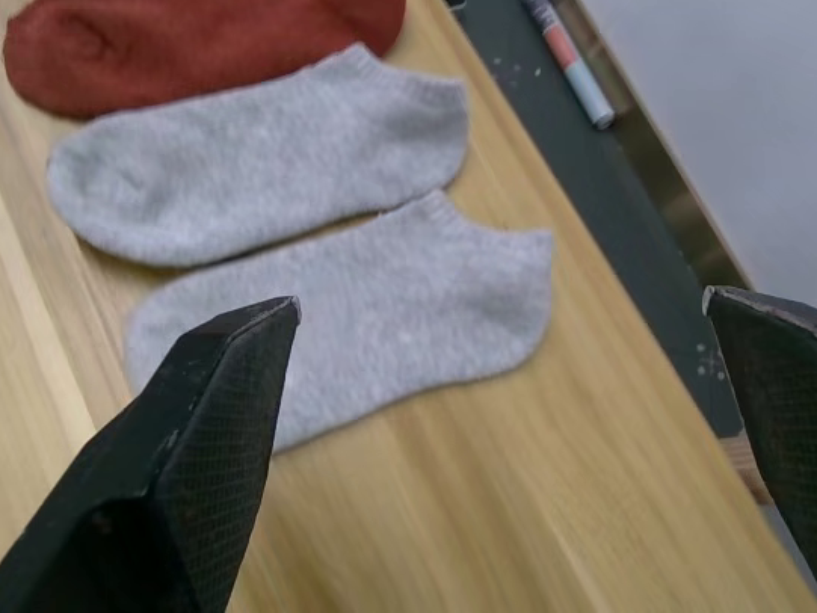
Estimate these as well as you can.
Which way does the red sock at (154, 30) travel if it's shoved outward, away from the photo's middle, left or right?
left

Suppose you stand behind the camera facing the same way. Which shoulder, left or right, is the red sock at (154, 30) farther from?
right

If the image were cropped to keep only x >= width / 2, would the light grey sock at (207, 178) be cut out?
yes

